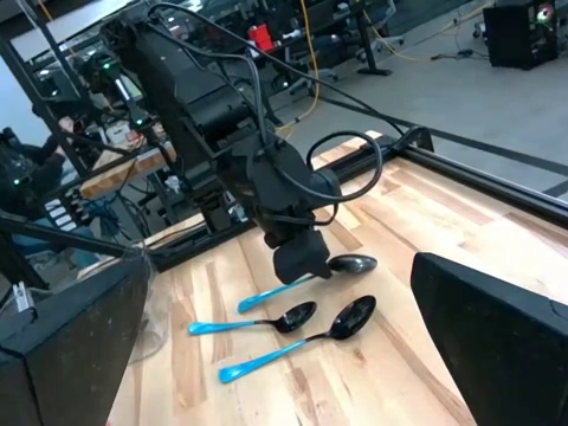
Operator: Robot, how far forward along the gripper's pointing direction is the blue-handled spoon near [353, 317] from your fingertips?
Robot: 0.269 m
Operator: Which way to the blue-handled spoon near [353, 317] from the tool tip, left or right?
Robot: right
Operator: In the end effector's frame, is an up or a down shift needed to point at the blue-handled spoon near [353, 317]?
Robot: down
